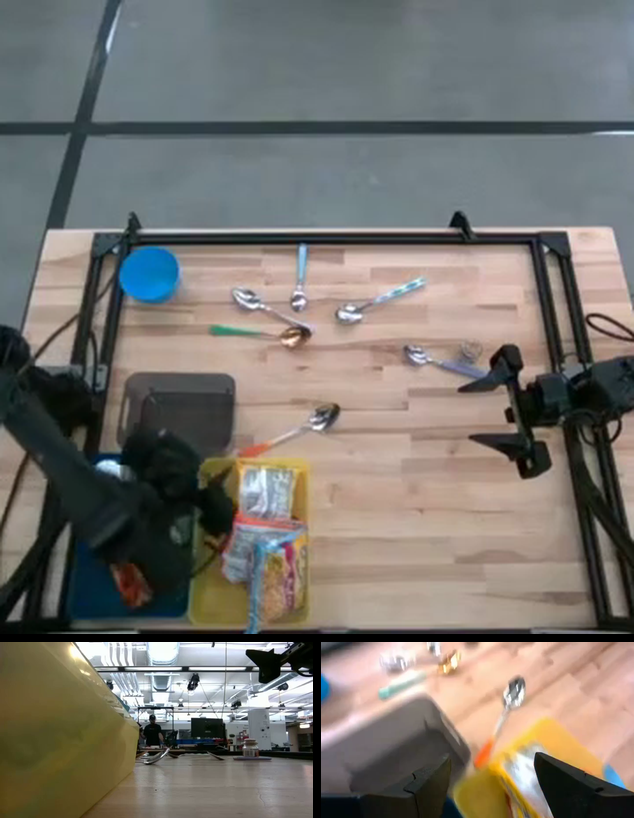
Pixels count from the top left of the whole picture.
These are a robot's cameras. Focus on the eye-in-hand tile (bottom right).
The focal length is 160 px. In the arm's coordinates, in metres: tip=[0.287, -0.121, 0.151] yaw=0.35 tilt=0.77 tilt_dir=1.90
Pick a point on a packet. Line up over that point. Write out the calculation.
Packet: at (523, 769)
Where the gripper would land: (484, 780)
Error right in the picture ≈ 0.053 m
Error up in the picture ≈ 0.014 m
Picture right, in the arm's axes = (cos(yaw), sin(yaw)) = (cos(0.35), sin(0.35)) = (0.939, 0.343)
Picture up, in the arm's axes = (-sin(yaw), cos(yaw)) = (-0.343, 0.939)
Move = error right × picture right + error up × picture up = 0.053 × (0.939, 0.343) + 0.014 × (-0.343, 0.939) = (0.045, 0.031) m
Target = tip + move = (0.287, -0.121) + (0.045, 0.031) = (0.332, -0.090) m
Distance to move = √(0.045² + 0.031²) = 0.055 m
Lined up already (within 0.02 m)? 0.055 ≥ 0.02, so no
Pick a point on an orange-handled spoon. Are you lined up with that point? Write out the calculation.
Orange-handled spoon: at (509, 697)
Where the gripper would land: (484, 780)
Error right in the picture ≈ 0.057 m
Error up in the picture ≈ 0.170 m
Picture right, in the arm's axes = (cos(yaw), sin(yaw)) = (cos(0.35), sin(0.35)) = (0.939, 0.343)
Picture up, in the arm's axes = (-sin(yaw), cos(yaw)) = (-0.343, 0.939)
Move = error right × picture right + error up × picture up = 0.057 × (0.939, 0.343) + 0.170 × (-0.343, 0.939) = (-0.005, 0.179) m
Target = tip + move = (0.287, -0.121) + (-0.005, 0.179) = (0.282, 0.058) m
Distance to move = √((-0.005)² + 0.179²) = 0.179 m
Lined up (within 0.02 m)? 0.179 ≥ 0.02, so no
